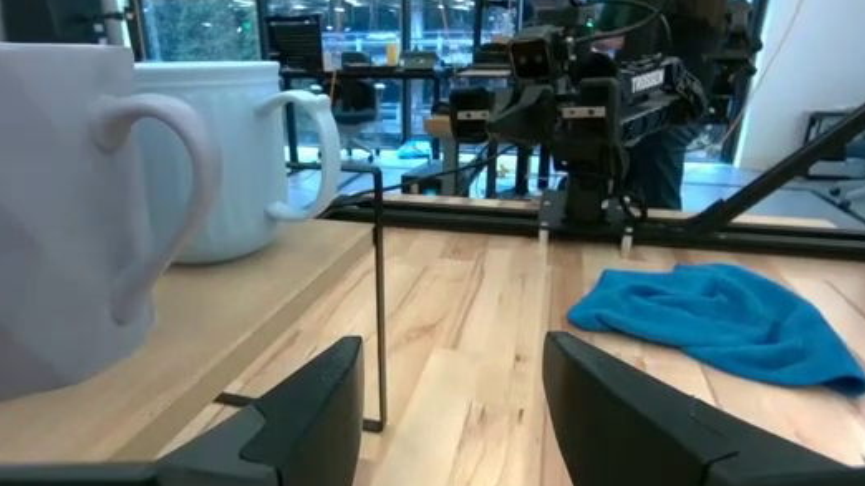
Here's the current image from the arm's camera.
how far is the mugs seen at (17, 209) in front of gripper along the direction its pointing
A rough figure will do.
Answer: Approximately 4 cm.
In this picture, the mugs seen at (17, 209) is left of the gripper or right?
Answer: Left.
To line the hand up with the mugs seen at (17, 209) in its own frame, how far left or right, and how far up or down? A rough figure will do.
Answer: Left by 11 cm, up by 2 cm.
